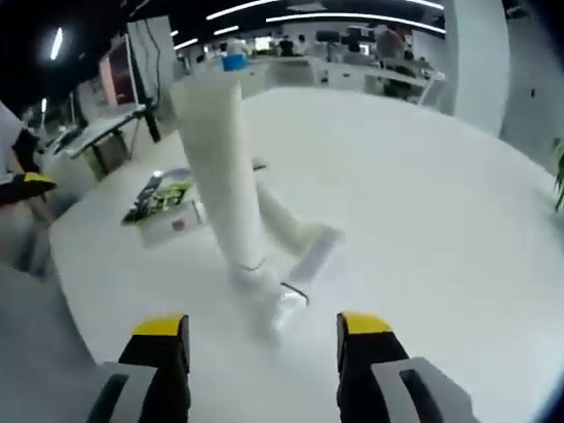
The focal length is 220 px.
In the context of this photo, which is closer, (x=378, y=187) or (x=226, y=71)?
(x=378, y=187)

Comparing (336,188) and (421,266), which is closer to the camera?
(421,266)

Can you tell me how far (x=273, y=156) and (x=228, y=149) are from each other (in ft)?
1.014

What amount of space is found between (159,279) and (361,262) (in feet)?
0.761

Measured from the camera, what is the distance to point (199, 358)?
0.500 ft

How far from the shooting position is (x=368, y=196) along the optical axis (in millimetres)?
305

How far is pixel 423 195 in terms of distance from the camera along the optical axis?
0.300m

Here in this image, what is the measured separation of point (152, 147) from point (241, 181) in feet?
1.952

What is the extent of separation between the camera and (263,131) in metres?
0.523

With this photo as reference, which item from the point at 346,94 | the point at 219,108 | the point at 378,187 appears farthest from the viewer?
the point at 346,94

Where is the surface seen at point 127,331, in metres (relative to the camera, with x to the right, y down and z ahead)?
(-0.165, 0.130, 0.165)

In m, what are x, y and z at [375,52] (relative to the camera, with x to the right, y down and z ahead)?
(1.784, -2.908, 2.937)

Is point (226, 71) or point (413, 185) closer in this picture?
point (413, 185)

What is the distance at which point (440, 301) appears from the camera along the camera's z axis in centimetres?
17.3

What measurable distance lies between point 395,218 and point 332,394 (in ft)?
0.745

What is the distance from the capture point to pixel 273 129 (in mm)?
529

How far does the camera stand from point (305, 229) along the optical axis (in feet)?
0.732

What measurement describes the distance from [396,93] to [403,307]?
11.080ft

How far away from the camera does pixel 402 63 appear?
2396 mm

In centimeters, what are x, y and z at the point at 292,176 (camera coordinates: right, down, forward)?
(1.7, -5.9, 35.7)

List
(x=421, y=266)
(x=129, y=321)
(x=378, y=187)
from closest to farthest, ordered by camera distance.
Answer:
(x=129, y=321) < (x=421, y=266) < (x=378, y=187)

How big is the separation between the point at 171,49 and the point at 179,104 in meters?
4.704

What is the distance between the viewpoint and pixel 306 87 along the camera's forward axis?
983 mm
